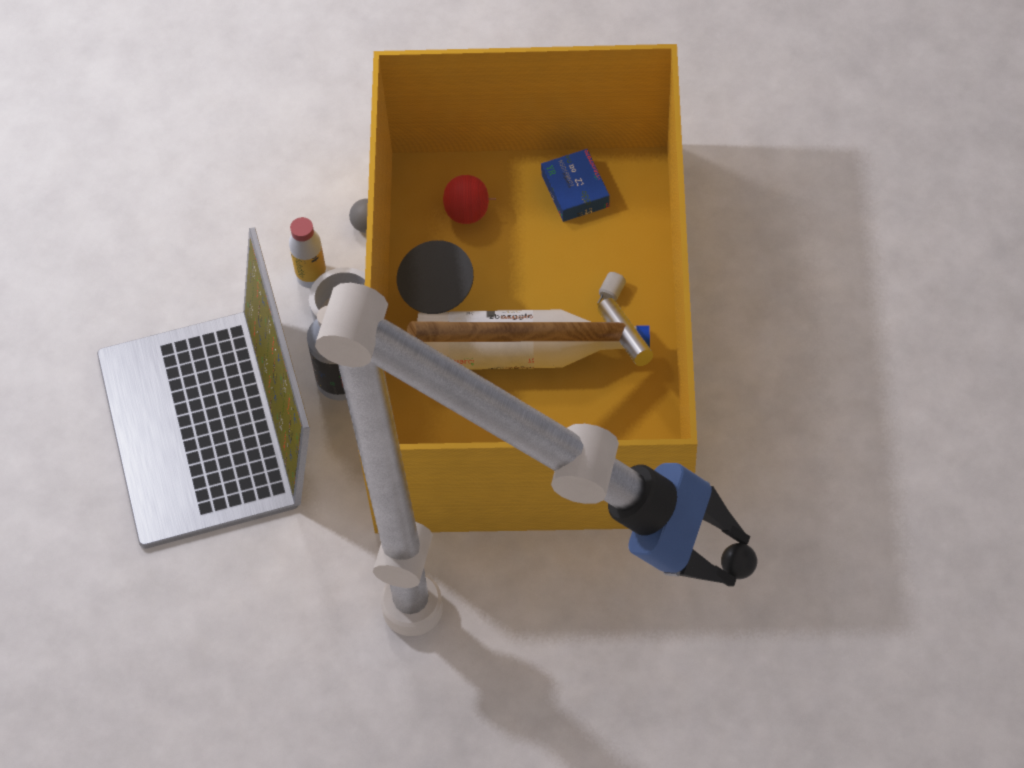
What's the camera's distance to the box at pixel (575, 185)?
About 9.9 ft
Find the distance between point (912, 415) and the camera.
About 9.4 ft
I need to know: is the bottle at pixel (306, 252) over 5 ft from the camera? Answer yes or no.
Yes
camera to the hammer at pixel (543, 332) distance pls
About 9.1 ft
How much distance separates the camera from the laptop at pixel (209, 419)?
About 9.4 ft
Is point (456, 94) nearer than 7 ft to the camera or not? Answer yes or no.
No
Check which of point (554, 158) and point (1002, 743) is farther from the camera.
Point (554, 158)
